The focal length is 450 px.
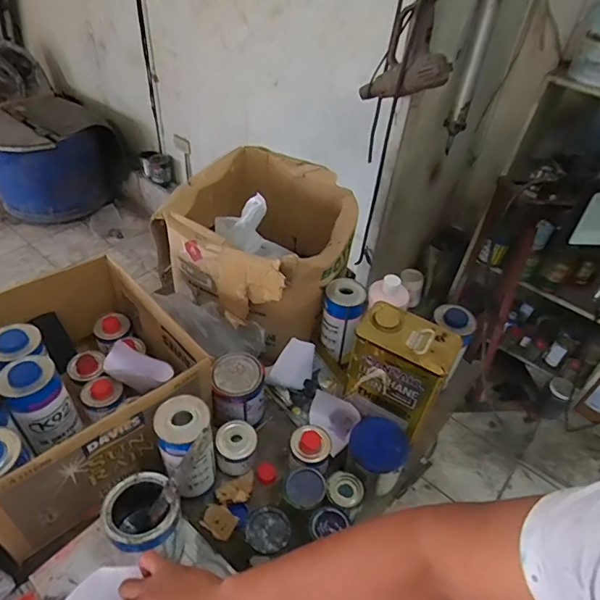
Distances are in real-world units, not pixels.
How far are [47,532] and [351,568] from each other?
21.47 inches

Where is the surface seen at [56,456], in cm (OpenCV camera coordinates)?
(-33.1, 21.3, 61.7)

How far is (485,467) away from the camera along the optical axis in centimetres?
163.6

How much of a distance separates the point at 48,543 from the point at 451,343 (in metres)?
0.728

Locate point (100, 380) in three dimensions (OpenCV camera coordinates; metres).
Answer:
(-0.374, 0.150, 0.849)

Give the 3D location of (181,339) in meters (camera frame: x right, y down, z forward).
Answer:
(-0.214, 0.071, 0.817)

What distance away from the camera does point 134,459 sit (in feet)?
2.459

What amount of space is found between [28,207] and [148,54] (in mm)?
1025

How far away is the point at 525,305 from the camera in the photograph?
1961 mm

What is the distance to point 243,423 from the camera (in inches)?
31.88

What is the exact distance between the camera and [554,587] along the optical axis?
273mm

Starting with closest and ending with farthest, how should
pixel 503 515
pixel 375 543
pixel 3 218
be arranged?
pixel 503 515, pixel 375 543, pixel 3 218

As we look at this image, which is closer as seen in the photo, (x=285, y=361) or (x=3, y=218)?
(x=285, y=361)

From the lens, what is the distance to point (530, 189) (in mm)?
1531

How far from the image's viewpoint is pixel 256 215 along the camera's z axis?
3.083ft

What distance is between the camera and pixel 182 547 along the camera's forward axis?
28.17 inches

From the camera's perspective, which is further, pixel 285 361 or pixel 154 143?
pixel 154 143

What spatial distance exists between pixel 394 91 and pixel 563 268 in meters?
0.968

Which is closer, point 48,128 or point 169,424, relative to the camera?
point 169,424

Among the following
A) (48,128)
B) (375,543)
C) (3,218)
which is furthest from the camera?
(3,218)

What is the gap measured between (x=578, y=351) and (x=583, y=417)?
0.274 metres

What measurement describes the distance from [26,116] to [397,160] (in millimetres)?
2036

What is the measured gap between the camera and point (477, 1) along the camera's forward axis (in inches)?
44.34
